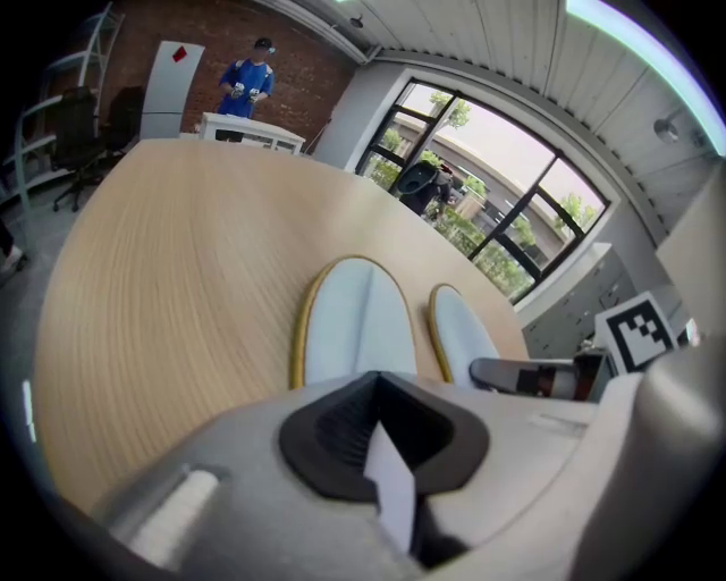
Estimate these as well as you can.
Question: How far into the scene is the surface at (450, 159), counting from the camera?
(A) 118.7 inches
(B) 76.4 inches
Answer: B

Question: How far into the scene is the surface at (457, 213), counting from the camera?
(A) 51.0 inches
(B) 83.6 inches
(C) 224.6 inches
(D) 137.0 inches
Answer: B

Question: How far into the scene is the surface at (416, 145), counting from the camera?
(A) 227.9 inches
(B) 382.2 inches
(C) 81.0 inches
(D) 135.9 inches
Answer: C

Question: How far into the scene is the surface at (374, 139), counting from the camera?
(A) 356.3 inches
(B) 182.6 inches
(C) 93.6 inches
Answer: C

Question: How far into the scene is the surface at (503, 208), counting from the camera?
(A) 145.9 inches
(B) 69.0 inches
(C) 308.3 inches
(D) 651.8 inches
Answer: B

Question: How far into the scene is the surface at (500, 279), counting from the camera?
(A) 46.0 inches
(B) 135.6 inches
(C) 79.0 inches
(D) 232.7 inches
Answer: C

